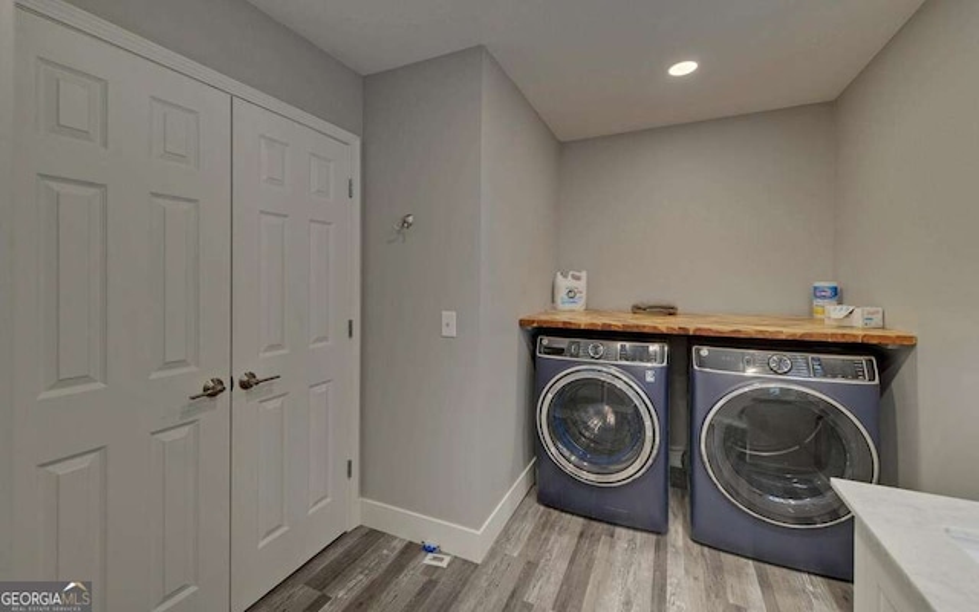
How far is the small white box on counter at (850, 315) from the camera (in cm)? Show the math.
Edge pixels: (824, 314), (884, 318)
Physical size: about 28.4 cm
Size in the image = sqrt((884 - 824)^2 + (318 - 314)^2) = 60 px
Focal length: about 390 px
Distance = focal length * physical size / size in the image = 390 * 28.4 / 60 = 184.6 cm
